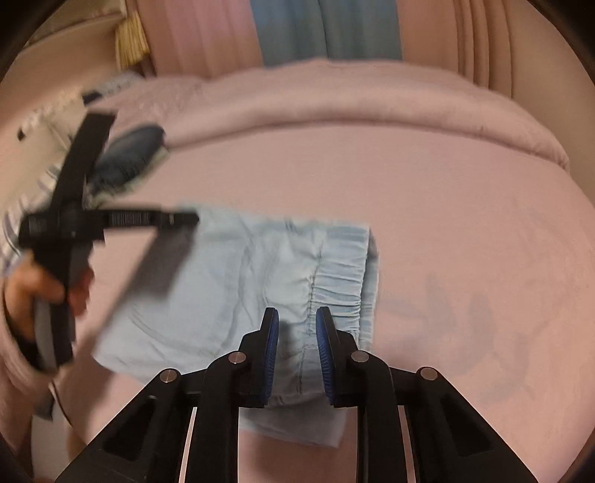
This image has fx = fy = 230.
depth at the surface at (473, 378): 11.0 cm
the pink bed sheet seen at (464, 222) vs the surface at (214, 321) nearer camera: The surface at (214, 321)
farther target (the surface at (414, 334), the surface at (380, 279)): The surface at (380, 279)
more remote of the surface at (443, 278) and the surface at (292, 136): The surface at (292, 136)
